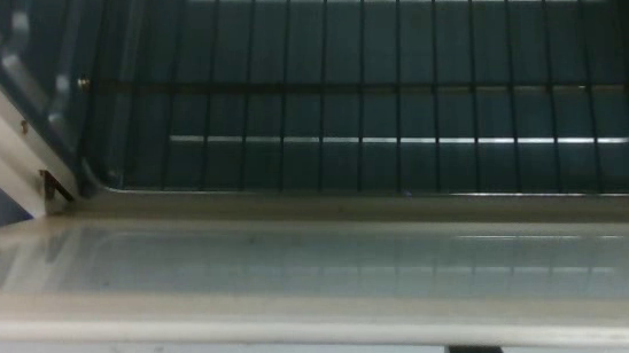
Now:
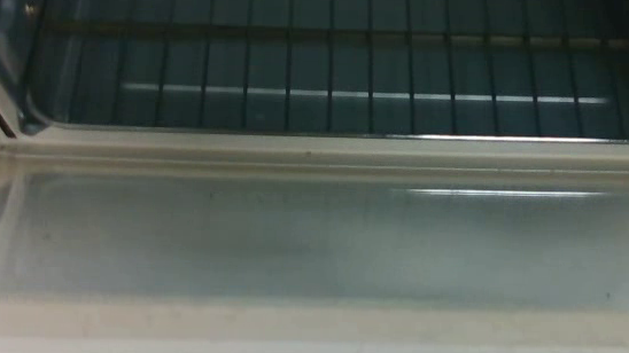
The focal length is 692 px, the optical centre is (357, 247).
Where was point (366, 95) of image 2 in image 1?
[394, 141]
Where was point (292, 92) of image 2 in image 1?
[325, 140]
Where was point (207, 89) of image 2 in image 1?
[247, 139]
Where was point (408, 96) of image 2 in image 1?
[433, 141]
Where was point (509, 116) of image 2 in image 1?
[530, 160]
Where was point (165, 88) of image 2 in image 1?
[210, 140]
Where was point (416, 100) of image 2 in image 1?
[441, 144]
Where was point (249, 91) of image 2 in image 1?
[286, 140]
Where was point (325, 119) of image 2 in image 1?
[356, 170]
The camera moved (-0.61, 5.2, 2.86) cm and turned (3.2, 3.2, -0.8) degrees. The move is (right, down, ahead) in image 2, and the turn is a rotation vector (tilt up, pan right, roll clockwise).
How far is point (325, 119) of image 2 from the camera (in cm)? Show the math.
Same point in image 1: (356, 170)
Lens distortion: small
With the camera's turn undone = (356, 170) rotated by (-3.2, -3.2, 0.8) degrees = (318, 209)
Parallax in y = 209 - 119 = 90 px
Pixels from centre = 209 - 247 = -38 px
Depth = (focal length × move down - pixels from centre × move ahead) / parallax = (692 × 5.2 - (-38) × 2.86) / 90 = (3598.4 - (-108.68)) / 90 = 3707.08 / 90 = 41.2 cm
